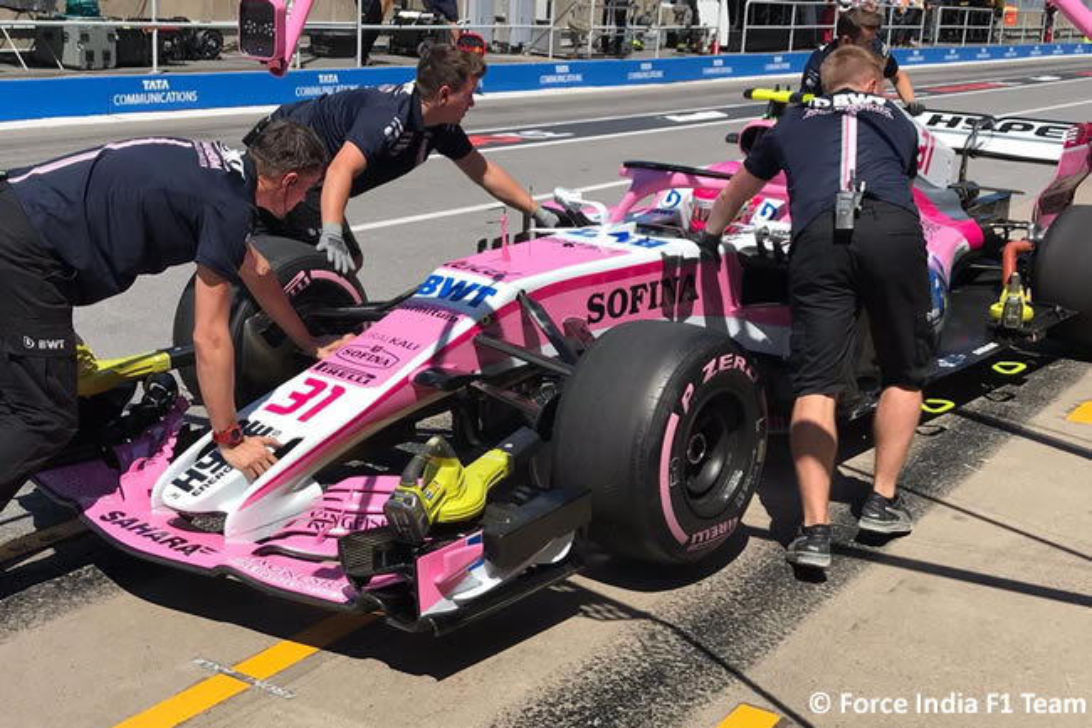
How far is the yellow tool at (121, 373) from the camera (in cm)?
487.1
